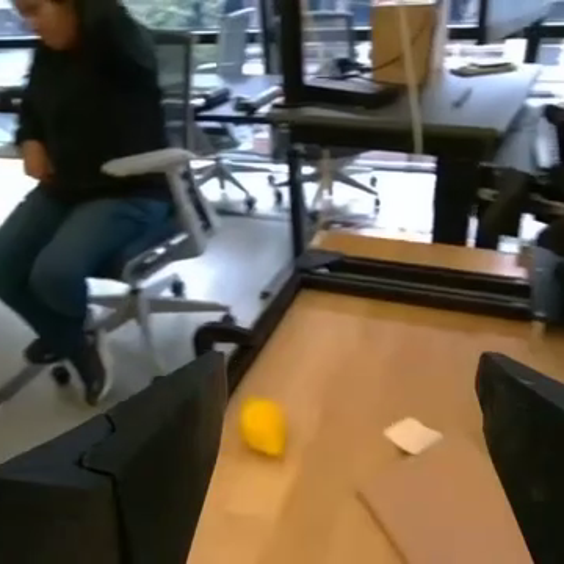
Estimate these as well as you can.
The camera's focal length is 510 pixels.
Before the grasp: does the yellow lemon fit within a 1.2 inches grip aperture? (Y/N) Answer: N
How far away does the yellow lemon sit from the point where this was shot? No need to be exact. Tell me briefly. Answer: Maybe 19 inches.
